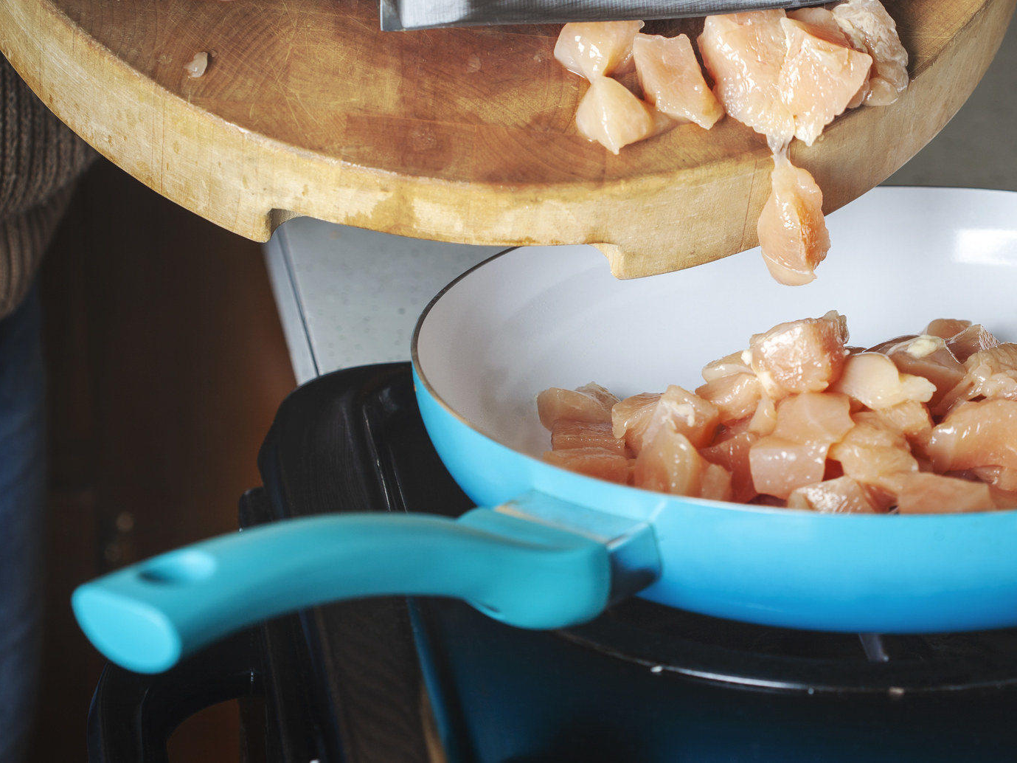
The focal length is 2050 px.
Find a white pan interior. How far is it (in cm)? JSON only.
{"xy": [896, 291], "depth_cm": 74.3}
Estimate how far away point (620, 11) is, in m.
0.618
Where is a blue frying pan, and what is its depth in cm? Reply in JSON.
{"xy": [763, 547], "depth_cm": 52.6}
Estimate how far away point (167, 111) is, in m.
0.601
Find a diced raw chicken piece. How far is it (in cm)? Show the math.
Location: (792, 224)
Opposite edges: (785, 145), (795, 284)
Span in pixels = sqrt((795 - 785)**2 + (284 - 145)**2) = 139 px
True span ~ 4.1 cm
Depth = focal length * true span / span in pixels = 2050 * 4.1 / 139 = 60.5 cm
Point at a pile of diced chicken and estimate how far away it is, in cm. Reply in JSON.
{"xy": [917, 426], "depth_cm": 59.5}
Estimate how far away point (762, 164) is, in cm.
61.0
